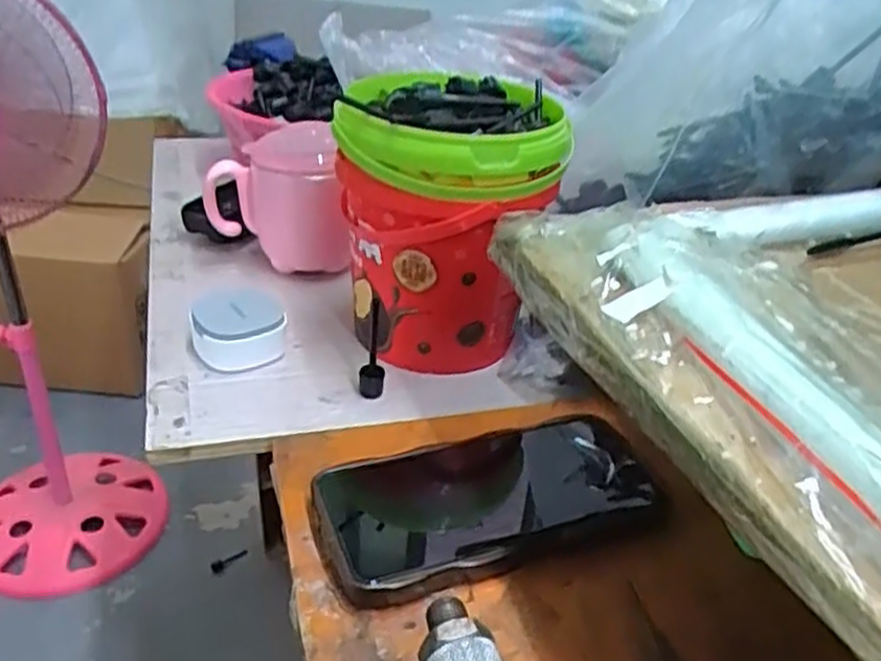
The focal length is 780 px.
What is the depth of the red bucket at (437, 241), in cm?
48.1
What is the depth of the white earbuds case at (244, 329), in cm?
49.1
